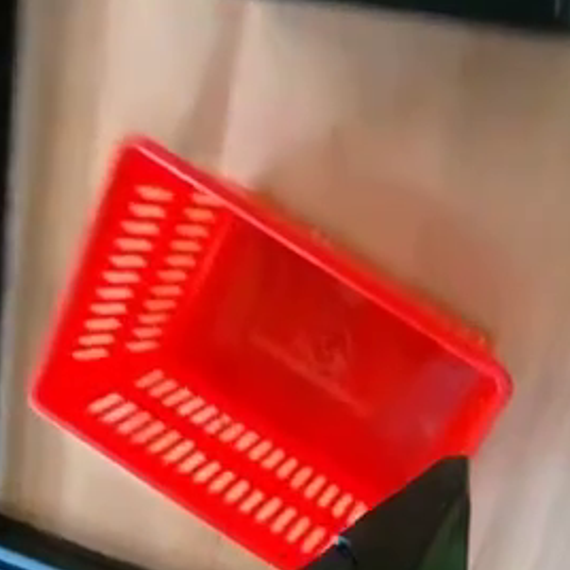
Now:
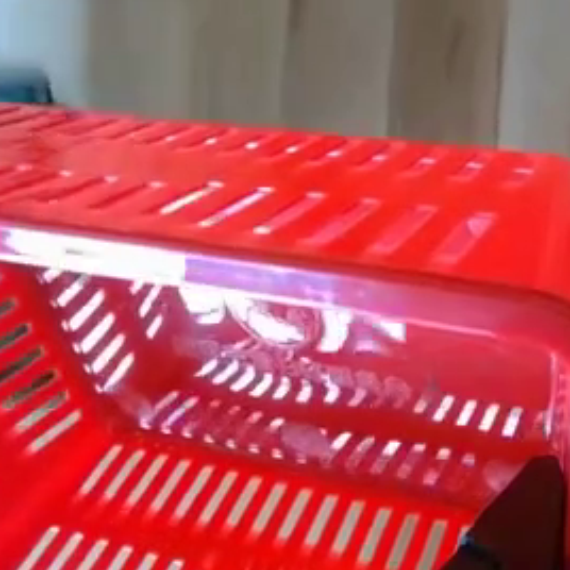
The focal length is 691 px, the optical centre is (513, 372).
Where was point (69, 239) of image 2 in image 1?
moved
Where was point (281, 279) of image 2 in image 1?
moved
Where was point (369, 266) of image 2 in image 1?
moved
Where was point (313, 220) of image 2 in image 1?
moved
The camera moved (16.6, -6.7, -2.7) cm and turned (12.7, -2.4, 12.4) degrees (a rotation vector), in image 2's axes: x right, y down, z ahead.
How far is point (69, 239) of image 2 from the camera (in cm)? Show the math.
Match in image 1: it moved, so can't triangulate
Depth by eye ≈ 7.2 cm
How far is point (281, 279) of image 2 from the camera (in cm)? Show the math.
Match in image 1: it moved, so can't triangulate
Depth by eye ≈ 6.8 cm
